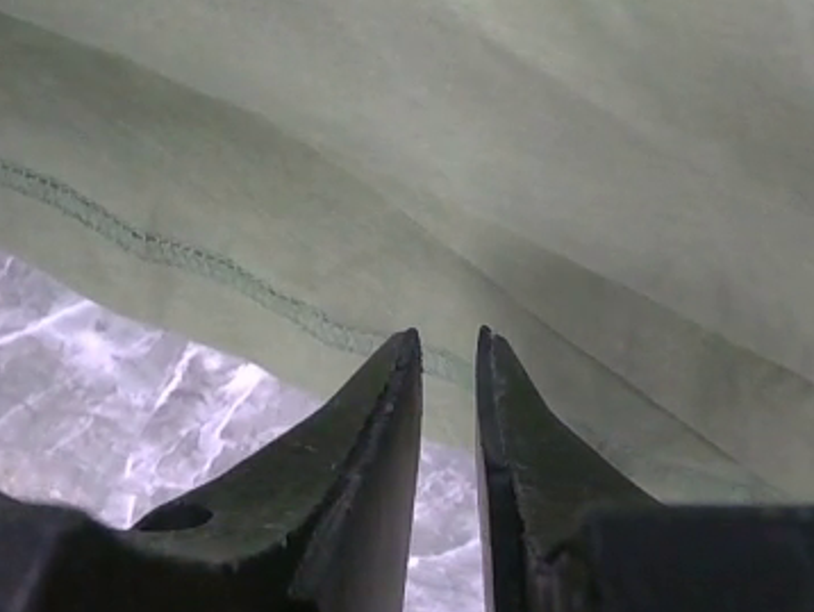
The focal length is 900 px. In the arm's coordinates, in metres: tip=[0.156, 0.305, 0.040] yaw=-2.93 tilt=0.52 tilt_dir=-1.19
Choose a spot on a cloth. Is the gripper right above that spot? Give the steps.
Cloth: at (719, 51)
Where the gripper would land: (469, 282)
Error right in the picture ≈ 0.046 m
Error up in the picture ≈ 0.045 m
Picture right, in the arm's axes = (cos(yaw), sin(yaw)) = (cos(-2.93), sin(-2.93)) = (-0.978, -0.210)
Picture up, in the arm's axes = (-sin(yaw), cos(yaw)) = (0.210, -0.978)
Move = error right × picture right + error up × picture up = 0.046 × (-0.978, -0.210) + 0.045 × (0.210, -0.978) = (-0.036, -0.054) m
Target = tip + move = (0.156, 0.305) + (-0.036, -0.054) = (0.120, 0.251) m
Distance to move = √((-0.036)² + (-0.054)²) = 0.065 m
Lined up (within 0.02 m)? 0.065 ≥ 0.02, so no
